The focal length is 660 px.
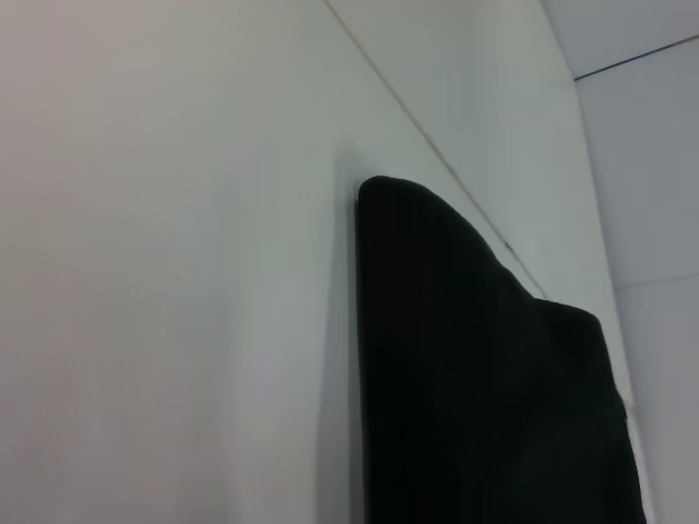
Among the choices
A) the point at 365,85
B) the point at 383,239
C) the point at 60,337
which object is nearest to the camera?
the point at 60,337

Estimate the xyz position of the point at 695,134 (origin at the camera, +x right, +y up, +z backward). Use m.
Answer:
(0.474, 0.176, -0.903)

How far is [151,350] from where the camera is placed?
0.552ft

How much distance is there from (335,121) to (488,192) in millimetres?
222

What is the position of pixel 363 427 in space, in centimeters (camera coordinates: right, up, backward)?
(0.8, -6.1, -25.0)

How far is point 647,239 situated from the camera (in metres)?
0.89

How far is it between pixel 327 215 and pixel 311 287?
3.7 cm

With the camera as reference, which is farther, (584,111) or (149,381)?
(584,111)

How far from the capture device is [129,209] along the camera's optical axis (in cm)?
17.4

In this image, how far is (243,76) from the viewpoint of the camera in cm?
23.7

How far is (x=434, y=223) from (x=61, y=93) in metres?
0.15

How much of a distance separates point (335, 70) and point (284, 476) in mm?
188

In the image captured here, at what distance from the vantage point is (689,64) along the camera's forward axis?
36.83 inches

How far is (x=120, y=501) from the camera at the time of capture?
0.15 meters

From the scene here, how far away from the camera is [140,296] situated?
0.17 m

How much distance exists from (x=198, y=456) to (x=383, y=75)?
248mm

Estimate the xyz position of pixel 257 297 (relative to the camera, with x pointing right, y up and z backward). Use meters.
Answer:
(-0.027, -0.010, -0.212)

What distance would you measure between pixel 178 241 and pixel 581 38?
931 mm

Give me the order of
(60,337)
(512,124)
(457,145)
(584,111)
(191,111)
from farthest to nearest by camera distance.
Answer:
(584,111) → (512,124) → (457,145) → (191,111) → (60,337)

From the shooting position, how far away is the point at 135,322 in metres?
0.17

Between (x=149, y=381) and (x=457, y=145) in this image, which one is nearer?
(x=149, y=381)

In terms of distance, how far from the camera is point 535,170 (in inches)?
25.54

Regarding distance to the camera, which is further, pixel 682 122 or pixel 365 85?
pixel 682 122
